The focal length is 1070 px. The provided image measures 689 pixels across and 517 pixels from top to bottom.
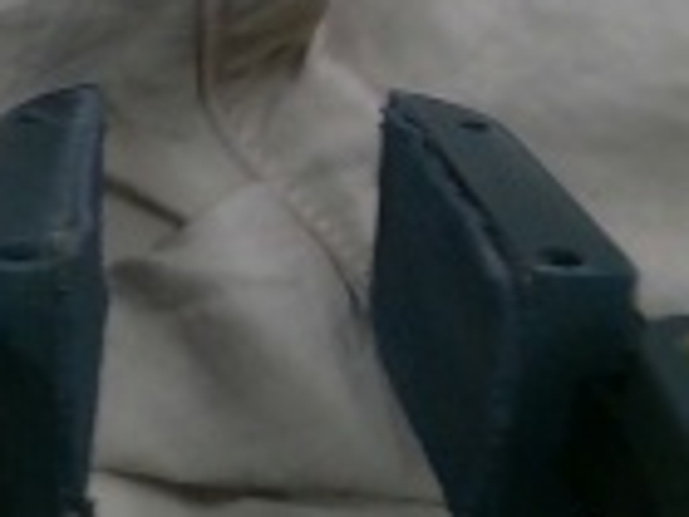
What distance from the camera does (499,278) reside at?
0.077 meters

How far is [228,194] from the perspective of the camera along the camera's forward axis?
0.134 metres

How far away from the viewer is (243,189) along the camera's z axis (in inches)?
5.27

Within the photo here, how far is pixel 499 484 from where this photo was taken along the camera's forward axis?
0.262 feet

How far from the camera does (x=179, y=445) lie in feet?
0.416

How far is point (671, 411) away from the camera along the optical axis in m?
0.068

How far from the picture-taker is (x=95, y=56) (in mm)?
120

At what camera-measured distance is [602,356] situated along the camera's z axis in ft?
0.251

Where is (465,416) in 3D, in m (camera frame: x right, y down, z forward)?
(0.008, 0.011, 0.083)

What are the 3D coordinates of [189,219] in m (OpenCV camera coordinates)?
(-0.019, -0.005, 0.132)

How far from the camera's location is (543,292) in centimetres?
7.4

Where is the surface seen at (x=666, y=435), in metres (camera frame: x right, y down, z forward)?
(0.018, 0.010, 0.068)
